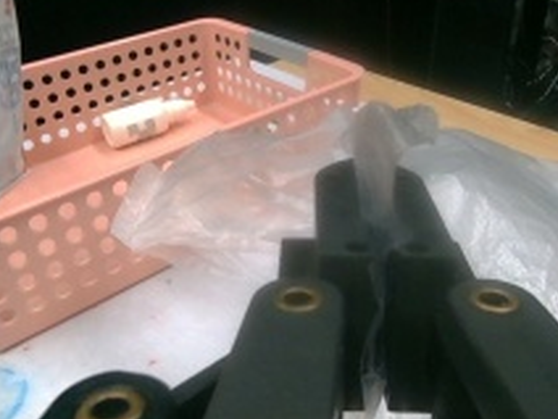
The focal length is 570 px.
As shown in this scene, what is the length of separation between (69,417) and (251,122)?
303mm

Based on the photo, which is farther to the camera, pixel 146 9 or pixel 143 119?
pixel 146 9

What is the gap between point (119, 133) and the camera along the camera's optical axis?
0.49 meters

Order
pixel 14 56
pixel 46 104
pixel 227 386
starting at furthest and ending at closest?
pixel 46 104
pixel 14 56
pixel 227 386

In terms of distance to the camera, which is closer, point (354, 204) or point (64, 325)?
point (354, 204)

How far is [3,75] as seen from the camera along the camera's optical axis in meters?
0.27

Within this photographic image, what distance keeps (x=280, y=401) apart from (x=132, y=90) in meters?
0.49

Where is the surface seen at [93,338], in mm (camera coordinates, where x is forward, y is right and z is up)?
(320, -100, -70)

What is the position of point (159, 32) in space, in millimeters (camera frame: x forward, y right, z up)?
(510, -105, 156)

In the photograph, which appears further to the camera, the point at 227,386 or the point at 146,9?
the point at 146,9

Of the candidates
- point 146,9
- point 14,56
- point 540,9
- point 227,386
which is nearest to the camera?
point 227,386

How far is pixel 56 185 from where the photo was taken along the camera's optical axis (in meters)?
0.46

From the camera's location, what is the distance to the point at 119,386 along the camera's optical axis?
6.1 cm

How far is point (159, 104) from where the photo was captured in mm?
507

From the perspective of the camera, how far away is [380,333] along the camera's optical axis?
8.2 centimetres

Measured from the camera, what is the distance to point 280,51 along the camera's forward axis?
45.9 centimetres

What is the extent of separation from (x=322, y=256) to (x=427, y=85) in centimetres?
147.7

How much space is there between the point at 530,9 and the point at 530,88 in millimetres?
252

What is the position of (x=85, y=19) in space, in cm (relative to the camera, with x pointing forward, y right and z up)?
(113.5, -37.7, 37.2)

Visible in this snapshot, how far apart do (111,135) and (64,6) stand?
741 mm

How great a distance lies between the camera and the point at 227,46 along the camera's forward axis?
0.52 m

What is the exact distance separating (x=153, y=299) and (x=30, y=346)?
0.225 ft

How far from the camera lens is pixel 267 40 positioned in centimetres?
47.1
